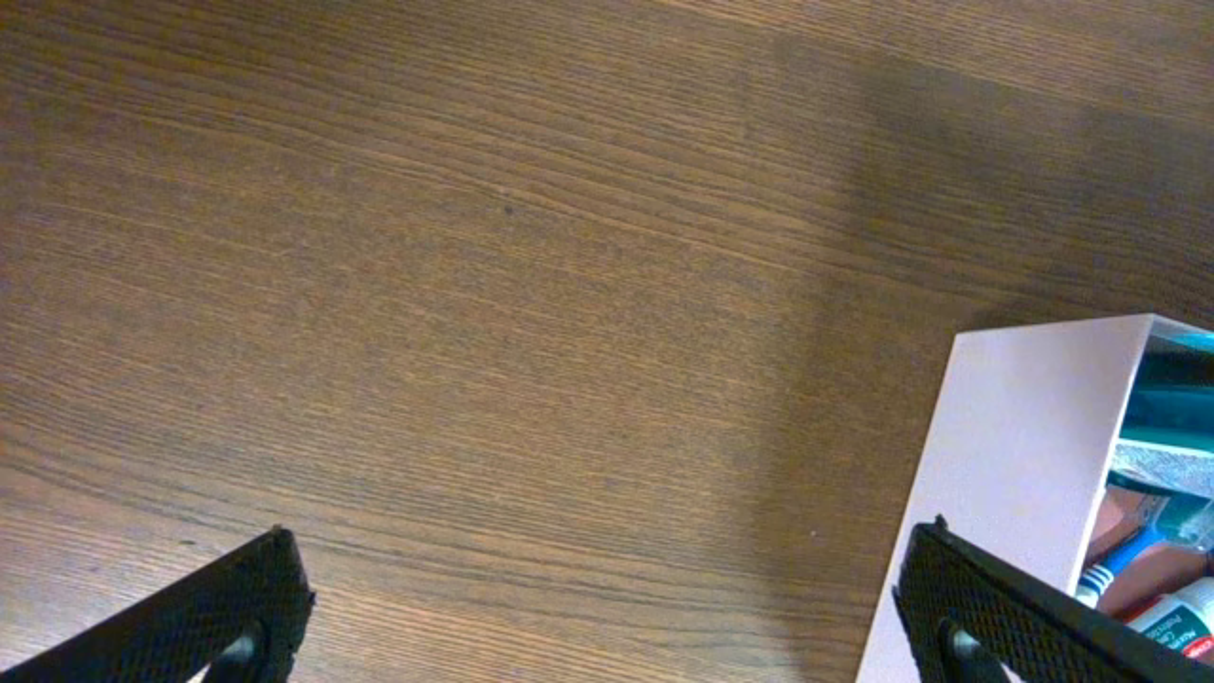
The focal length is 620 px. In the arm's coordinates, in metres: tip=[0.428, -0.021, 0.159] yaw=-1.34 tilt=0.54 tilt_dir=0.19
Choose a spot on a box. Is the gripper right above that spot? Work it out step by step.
Box: at (1038, 378)
Going straight down, the gripper lands at: (597, 453)
Offset right in the image ~ 0.150 m
Offset up in the image ~ 0.031 m
Image right, in the arm's axes = (cos(yaw), sin(yaw)) = (cos(-1.34), sin(-1.34)) = (0.229, -0.973)
Image up, in the arm's axes = (-sin(yaw), cos(yaw)) = (0.973, 0.229)
Move = offset right * image right + offset up * image up = 0.150 * (0.229, -0.973) + 0.031 * (0.973, 0.229) = (0.065, -0.139) m
Target = tip + move = (0.428, -0.021) + (0.065, -0.139) = (0.493, -0.160) m
Length of the move = sqrt(0.065**2 + (-0.139)**2) = 0.153 m
Lined up (within 0.02 m)? 0.153 >= 0.02, so no
